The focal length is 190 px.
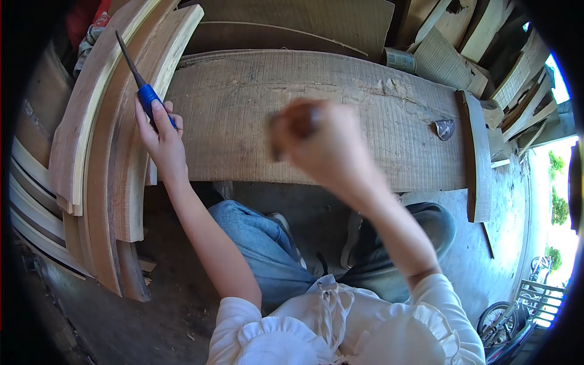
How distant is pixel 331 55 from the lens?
35.2 cm

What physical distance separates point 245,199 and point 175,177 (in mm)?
450

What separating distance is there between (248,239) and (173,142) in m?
0.197

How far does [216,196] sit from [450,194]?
3.467 ft

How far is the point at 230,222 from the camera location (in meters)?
0.293

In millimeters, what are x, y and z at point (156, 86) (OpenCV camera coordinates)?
(-239, -176, 218)

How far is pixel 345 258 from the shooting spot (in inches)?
25.05

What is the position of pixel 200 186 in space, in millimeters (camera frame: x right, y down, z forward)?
(-246, -6, 441)

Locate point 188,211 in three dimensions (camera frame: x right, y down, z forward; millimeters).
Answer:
(-138, 29, 212)

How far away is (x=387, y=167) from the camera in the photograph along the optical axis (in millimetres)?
359

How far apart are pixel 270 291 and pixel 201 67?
520 mm

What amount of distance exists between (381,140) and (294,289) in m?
0.377

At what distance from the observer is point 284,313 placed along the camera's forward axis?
26.6cm

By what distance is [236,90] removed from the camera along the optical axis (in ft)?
1.097

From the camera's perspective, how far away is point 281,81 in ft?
1.127

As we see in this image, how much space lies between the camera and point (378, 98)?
1.183 ft

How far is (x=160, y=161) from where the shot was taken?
184mm
